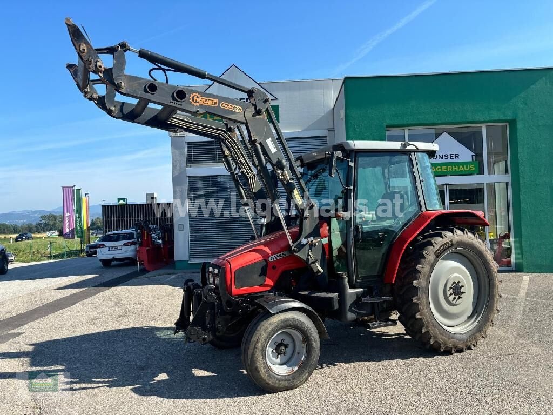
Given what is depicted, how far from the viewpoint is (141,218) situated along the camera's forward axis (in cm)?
2808

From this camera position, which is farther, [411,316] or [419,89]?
[419,89]

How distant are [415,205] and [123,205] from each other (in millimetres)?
26062

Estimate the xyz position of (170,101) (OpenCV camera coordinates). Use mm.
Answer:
(-1089, -1089, 4344)

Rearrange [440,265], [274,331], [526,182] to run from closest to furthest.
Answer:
[274,331]
[440,265]
[526,182]

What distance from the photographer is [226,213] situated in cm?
1457

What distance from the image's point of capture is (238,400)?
161 inches

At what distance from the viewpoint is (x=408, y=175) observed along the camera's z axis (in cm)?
535

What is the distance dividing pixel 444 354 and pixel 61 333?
587 centimetres

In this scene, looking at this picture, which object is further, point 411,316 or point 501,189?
point 501,189

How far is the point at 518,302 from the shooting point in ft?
25.5

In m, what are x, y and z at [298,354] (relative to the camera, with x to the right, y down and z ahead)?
(0.23, 1.53, 4.43)

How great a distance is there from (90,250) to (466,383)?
24.6 m

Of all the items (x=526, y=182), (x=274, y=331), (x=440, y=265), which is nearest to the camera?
(x=274, y=331)

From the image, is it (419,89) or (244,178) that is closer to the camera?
(244,178)

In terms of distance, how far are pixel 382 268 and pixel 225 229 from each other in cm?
995

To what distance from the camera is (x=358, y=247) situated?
4.97 m

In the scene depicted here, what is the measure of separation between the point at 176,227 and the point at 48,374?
31.2 feet

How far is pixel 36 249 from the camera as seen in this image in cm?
2827

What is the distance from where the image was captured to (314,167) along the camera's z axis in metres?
5.61

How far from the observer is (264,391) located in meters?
4.23

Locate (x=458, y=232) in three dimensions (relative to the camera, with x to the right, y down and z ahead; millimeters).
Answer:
(2290, 316, 5320)

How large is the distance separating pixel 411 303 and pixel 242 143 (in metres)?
2.86
